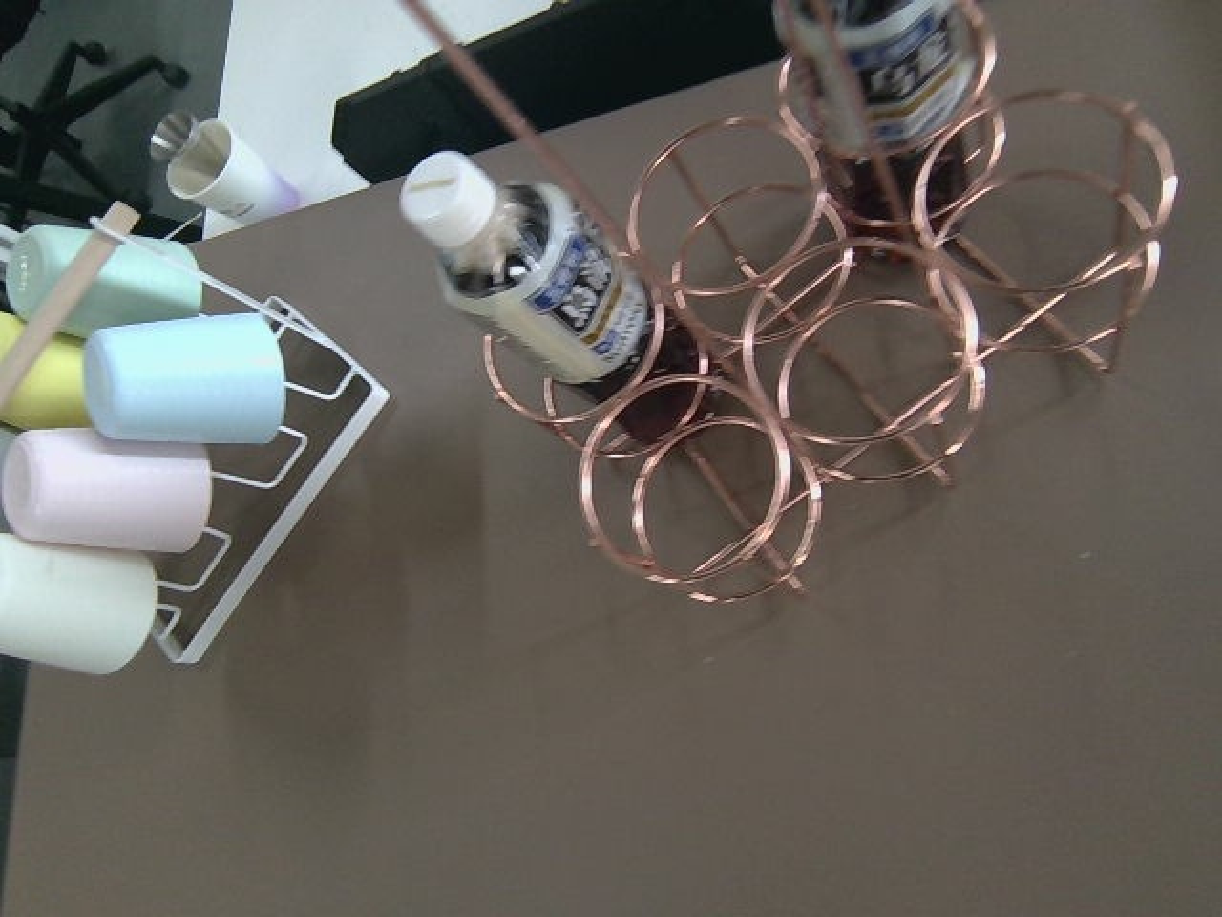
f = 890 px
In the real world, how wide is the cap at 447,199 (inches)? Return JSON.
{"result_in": 1.3}

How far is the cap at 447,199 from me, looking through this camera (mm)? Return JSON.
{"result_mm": 308}

